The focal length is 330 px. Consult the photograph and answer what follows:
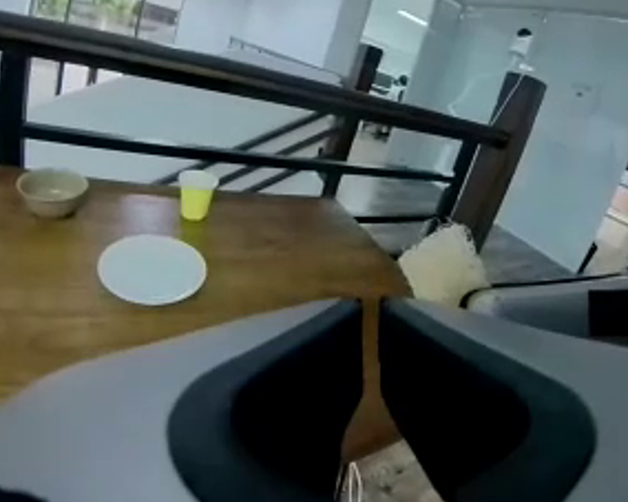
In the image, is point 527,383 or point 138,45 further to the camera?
point 138,45

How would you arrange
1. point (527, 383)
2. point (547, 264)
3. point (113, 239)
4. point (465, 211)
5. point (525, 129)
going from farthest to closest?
point (547, 264), point (465, 211), point (525, 129), point (113, 239), point (527, 383)

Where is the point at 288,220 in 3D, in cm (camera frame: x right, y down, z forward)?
(-5.9, -6.9, 78.0)

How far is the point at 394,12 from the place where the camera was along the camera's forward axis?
10.882ft

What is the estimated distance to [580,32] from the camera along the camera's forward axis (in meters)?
2.181

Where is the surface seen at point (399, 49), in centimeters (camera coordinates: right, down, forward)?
(106.5, -255.5, 364.8)

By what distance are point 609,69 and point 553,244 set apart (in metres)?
1.834

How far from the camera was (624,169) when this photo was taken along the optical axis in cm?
217.3

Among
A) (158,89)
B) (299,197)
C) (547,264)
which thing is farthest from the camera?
(547,264)

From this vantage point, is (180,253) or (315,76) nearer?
(180,253)

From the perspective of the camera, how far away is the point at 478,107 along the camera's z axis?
11.078 ft

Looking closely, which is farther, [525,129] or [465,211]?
[465,211]

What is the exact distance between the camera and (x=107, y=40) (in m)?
0.566

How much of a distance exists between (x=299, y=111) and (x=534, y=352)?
2.607 metres

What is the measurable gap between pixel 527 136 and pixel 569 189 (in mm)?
1995

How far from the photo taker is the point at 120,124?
1969mm

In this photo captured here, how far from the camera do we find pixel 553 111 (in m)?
2.622

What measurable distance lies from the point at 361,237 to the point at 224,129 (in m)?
1.848

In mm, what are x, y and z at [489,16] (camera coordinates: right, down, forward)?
(2145, -2774, 3011)

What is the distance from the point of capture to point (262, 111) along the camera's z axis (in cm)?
230.9

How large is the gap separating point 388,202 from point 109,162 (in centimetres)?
246.4

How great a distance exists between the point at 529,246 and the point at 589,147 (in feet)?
3.871

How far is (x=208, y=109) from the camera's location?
2142mm
